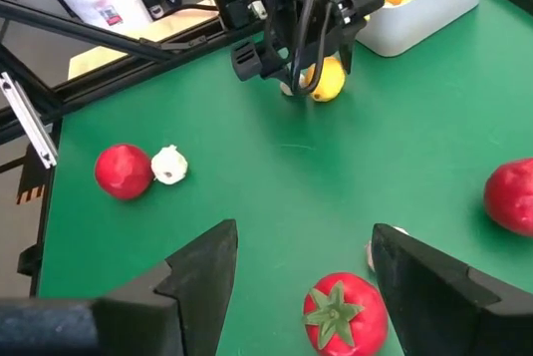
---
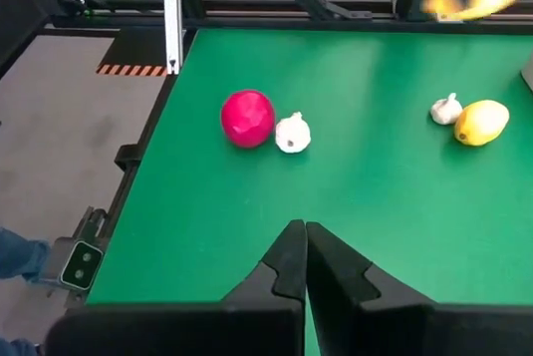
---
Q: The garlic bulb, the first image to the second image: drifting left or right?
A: right
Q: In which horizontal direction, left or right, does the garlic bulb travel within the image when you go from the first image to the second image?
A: right
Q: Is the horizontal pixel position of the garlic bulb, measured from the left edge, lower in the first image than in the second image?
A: yes
